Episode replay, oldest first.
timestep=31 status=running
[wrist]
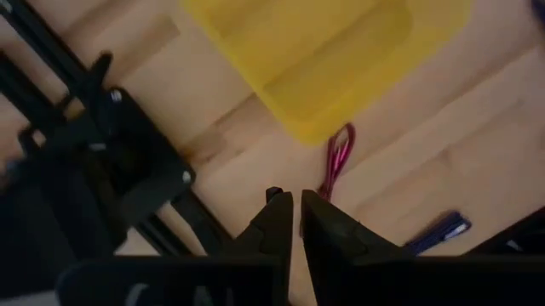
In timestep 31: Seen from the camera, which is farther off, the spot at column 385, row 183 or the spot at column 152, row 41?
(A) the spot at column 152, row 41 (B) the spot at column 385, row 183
(B)

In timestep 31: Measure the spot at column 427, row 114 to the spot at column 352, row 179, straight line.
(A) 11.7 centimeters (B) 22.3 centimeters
(A)

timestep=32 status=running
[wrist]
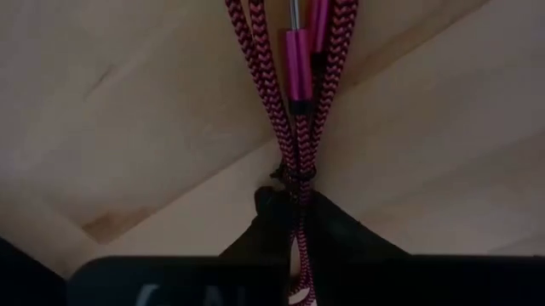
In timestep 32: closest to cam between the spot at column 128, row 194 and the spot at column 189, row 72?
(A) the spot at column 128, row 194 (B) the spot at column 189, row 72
(B)

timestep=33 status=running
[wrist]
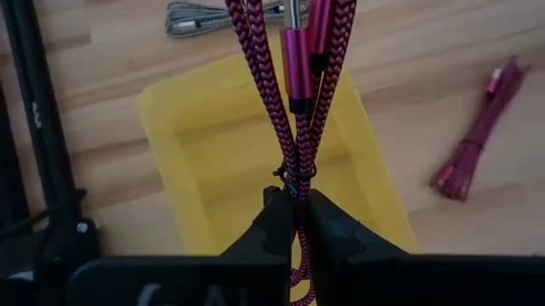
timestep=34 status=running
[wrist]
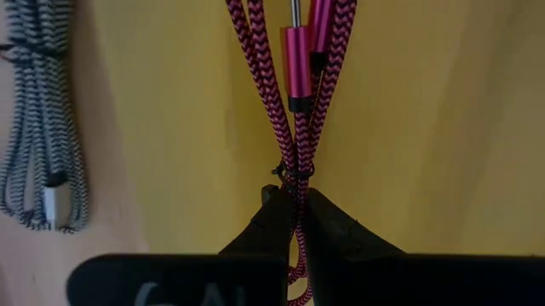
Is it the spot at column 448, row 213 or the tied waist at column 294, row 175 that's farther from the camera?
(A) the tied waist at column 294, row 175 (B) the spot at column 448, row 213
(B)

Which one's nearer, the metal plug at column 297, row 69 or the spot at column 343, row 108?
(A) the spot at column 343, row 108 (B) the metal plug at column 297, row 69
(B)

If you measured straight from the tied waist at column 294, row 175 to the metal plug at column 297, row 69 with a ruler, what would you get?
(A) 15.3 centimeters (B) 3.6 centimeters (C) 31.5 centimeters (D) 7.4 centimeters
(B)

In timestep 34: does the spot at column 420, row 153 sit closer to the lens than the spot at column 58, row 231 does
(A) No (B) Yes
(B)

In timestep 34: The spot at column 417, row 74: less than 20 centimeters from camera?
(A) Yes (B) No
(A)

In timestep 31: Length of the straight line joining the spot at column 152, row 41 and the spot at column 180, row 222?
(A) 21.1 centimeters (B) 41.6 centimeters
(A)

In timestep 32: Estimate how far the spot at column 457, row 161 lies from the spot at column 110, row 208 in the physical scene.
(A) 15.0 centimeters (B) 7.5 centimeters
(A)

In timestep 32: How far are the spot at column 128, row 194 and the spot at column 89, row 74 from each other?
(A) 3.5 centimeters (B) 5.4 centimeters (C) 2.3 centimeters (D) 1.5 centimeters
(B)

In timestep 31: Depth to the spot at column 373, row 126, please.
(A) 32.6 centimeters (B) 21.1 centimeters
(A)

